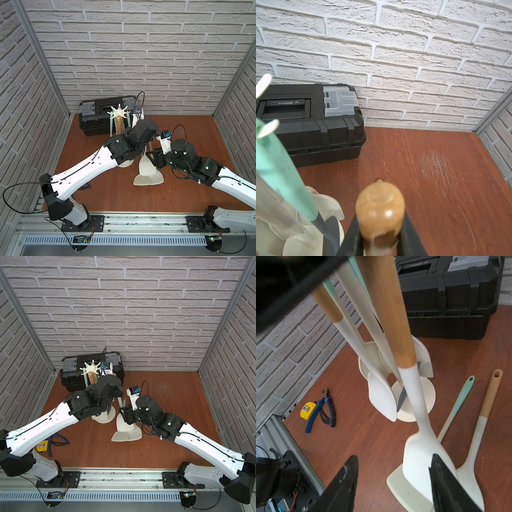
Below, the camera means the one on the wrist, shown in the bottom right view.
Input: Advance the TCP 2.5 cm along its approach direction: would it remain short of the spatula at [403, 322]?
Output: yes
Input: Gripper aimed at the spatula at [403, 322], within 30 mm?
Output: no
